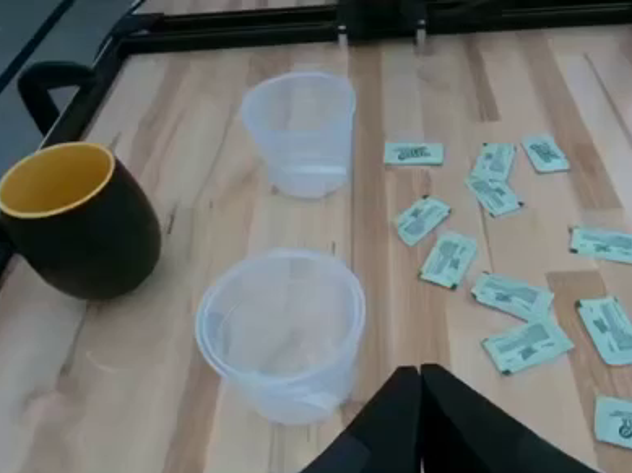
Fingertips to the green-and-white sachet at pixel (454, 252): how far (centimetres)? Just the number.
36.8

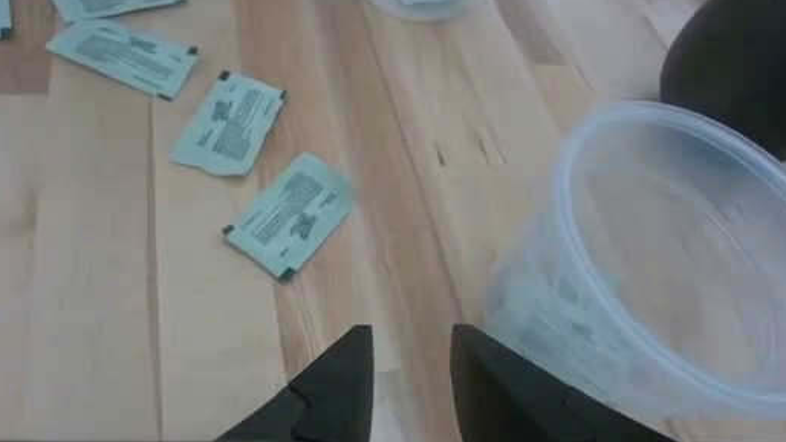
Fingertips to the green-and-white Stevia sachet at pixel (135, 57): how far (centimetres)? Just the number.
21.6

